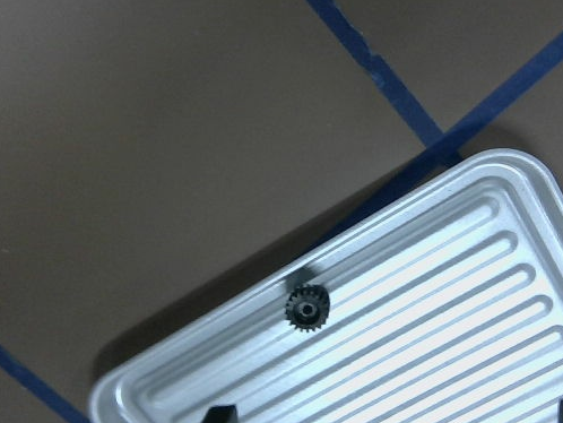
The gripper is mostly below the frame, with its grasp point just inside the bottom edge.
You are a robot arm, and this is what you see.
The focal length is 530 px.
Q: Would you say the small black bearing gear located at x=306, y=307 is less than 60 millimeters from the gripper's fingertips?
A: No.
